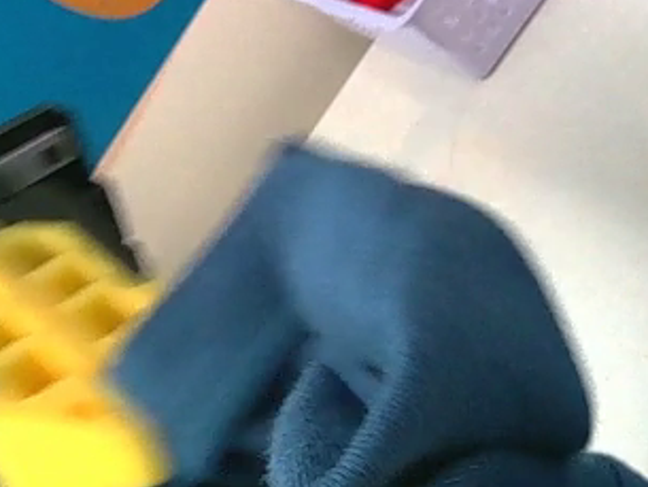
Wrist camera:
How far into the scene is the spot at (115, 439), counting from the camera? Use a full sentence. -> From the viewpoint of this photo, the spot at (115, 439) is 0.155 m away.
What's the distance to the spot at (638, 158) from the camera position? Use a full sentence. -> From the viewpoint of this photo, the spot at (638, 158) is 0.448 m away.
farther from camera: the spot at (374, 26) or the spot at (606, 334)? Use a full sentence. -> Between the spot at (374, 26) and the spot at (606, 334), the more distant from the lens is the spot at (374, 26).
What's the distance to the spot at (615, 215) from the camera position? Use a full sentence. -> The spot at (615, 215) appears at a camera distance of 0.440 m.
